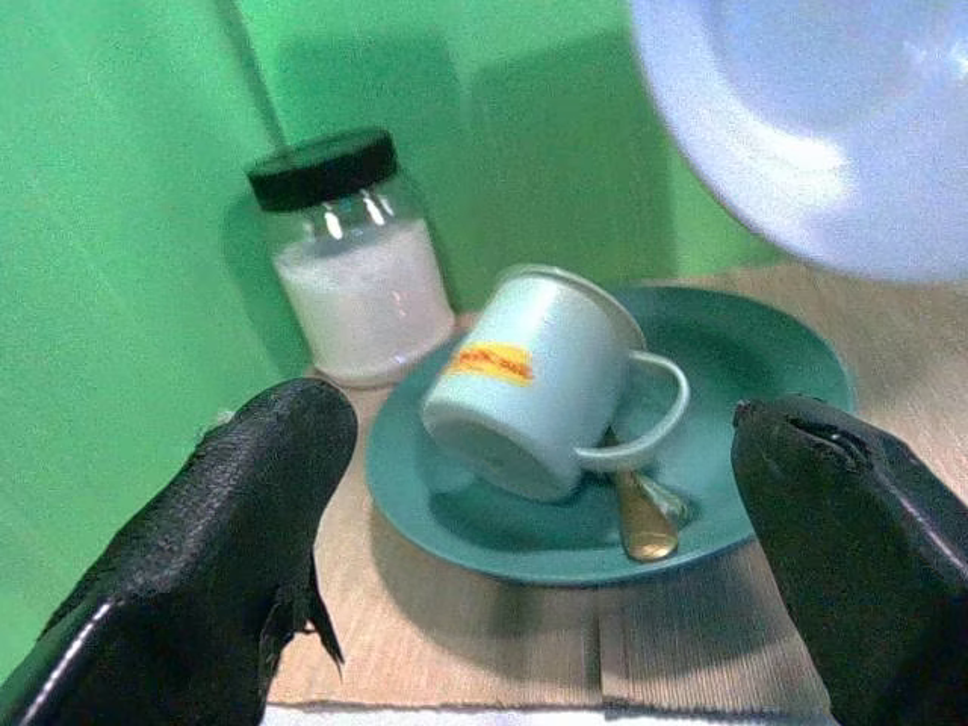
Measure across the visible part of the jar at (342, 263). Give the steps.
Real size ~ 9.6 cm
Edges: (280, 283), (430, 237)
Size in the image = sqrt((430 - 280)**2 + (283 - 237)**2) = 157 px
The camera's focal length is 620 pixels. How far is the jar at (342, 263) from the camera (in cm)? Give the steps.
Depth = focal length * real size / size in the image = 620 * 9.6 / 157 = 37.9 cm
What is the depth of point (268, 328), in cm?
39.1
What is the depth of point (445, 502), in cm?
25.3
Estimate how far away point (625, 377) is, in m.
0.270
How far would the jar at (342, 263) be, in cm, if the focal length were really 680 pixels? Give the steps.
Depth = focal length * real size / size in the image = 680 * 9.6 / 157 = 41.6 cm
